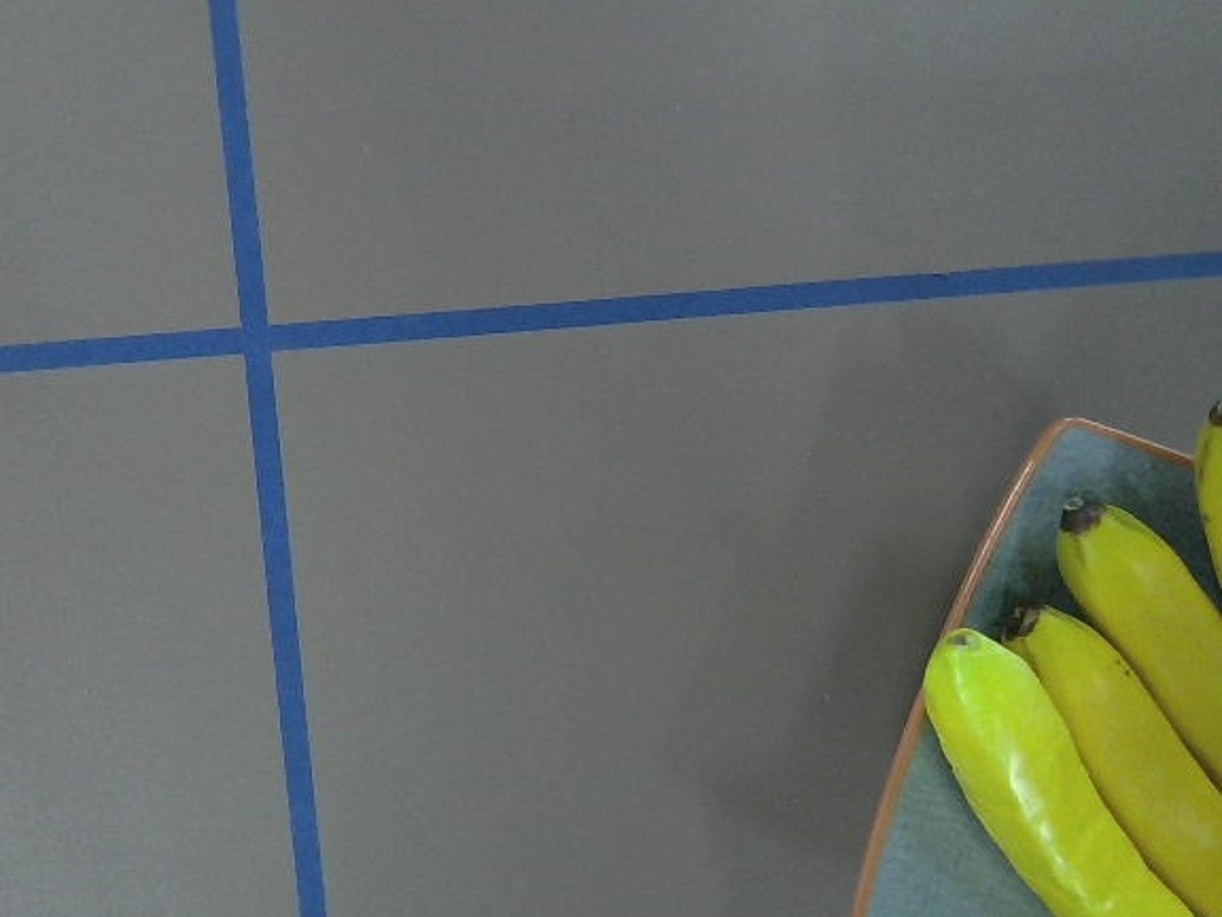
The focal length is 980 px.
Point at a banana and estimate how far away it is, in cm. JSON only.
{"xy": [1002, 733], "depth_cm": 31.4}
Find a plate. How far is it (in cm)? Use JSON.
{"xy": [940, 896], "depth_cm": 34.8}
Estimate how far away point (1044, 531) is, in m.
0.345
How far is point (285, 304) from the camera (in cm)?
37.3
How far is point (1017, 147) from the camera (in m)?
0.392
